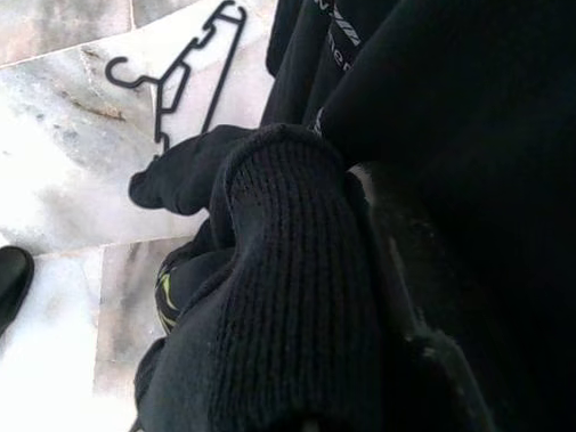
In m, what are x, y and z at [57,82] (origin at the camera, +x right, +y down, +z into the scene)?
(-0.356, -0.206, 0.681)

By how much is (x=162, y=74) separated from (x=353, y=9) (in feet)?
2.037

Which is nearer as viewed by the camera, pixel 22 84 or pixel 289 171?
pixel 289 171

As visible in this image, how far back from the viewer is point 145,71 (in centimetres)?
70.2

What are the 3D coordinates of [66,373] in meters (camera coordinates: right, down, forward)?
(-0.296, 0.210, 0.610)

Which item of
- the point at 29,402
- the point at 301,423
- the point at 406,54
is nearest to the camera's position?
the point at 301,423

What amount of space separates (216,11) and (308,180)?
0.755m

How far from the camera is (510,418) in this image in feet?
0.221

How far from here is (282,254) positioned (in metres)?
0.061

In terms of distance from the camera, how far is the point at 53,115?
26.41 inches

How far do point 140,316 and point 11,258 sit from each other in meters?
0.192

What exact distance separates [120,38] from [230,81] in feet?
0.629

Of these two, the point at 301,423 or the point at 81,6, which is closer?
the point at 301,423

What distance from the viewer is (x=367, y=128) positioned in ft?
0.320

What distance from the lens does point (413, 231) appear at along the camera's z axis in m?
0.066

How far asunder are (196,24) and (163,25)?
54 mm

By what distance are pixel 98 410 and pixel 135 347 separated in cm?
9.1

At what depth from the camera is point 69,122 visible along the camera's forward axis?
2.204 ft

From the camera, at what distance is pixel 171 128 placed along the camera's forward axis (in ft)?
2.261

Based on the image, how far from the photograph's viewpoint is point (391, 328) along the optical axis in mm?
62

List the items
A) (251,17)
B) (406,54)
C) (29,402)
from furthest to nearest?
(251,17) → (29,402) → (406,54)

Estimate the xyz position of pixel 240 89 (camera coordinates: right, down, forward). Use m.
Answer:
(-0.076, -0.201, 0.716)

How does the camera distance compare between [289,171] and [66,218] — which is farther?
[66,218]
